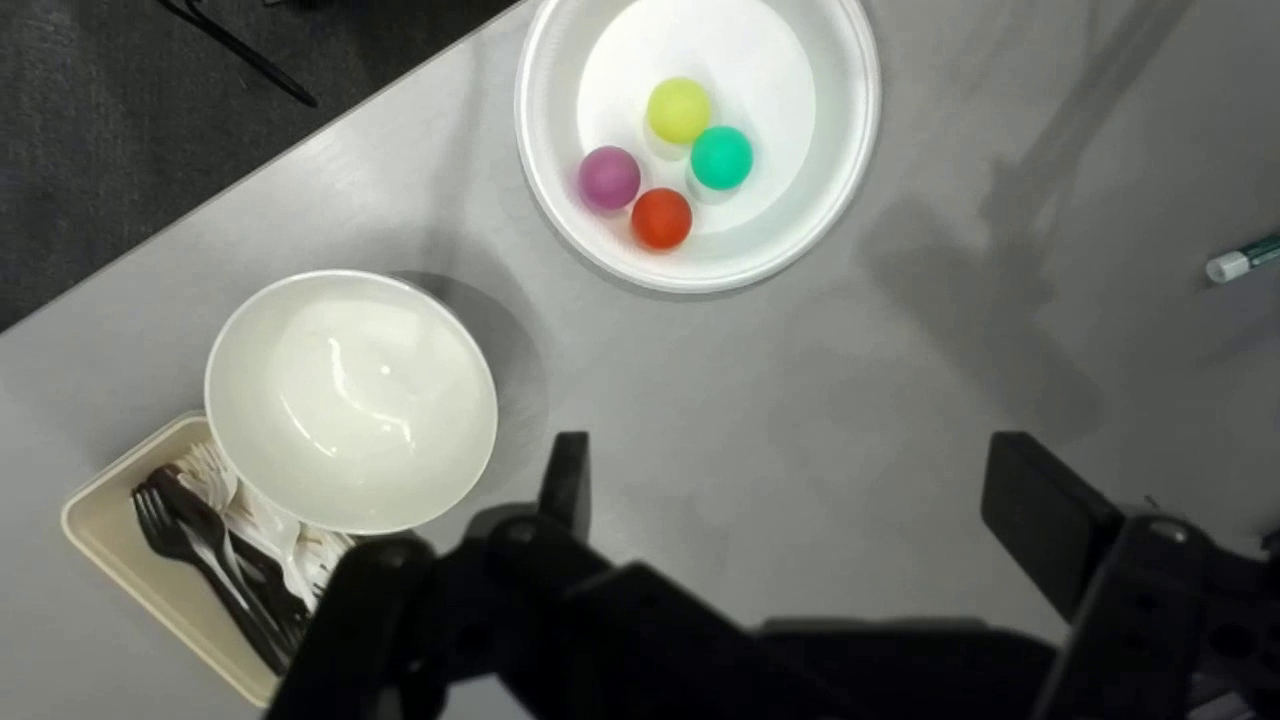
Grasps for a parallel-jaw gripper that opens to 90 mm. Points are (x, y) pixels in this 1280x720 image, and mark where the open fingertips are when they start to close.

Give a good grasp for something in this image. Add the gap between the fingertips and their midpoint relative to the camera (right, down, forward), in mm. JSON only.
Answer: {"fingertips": [[666, 164], [729, 101]], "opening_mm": 55, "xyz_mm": [35, -147, 469]}

